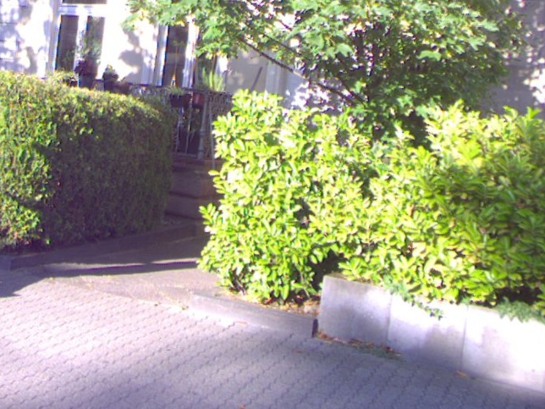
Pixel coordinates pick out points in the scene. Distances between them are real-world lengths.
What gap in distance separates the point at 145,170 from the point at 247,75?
392cm

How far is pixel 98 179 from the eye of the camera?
8354 millimetres

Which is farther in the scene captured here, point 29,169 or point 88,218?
point 88,218

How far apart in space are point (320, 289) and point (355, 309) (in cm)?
63

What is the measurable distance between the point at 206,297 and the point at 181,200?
184 inches

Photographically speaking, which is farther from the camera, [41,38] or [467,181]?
[41,38]

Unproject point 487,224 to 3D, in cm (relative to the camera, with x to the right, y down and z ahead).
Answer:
(138, 11, 609)

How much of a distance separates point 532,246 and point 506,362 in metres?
0.78

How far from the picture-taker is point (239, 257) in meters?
6.84

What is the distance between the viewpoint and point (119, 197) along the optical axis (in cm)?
899

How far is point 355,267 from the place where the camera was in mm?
6622

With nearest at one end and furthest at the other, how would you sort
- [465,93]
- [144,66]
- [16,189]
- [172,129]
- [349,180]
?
[349,180] → [16,189] → [465,93] → [172,129] → [144,66]

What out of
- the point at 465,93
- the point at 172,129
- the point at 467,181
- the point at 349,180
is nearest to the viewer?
the point at 467,181

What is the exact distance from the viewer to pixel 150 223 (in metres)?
10.1

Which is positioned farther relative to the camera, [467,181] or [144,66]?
[144,66]

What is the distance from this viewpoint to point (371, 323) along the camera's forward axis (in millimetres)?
6523

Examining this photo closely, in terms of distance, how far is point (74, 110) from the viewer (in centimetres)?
781

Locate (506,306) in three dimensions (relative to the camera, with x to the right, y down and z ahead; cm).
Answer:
(153, 65, 626)

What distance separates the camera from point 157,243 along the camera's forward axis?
1031 cm

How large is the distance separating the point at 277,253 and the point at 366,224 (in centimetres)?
69

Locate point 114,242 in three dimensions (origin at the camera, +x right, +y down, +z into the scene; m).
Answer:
(-1.75, 0.42, 9.20)

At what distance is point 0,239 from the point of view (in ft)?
24.6

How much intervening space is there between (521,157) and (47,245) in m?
4.19
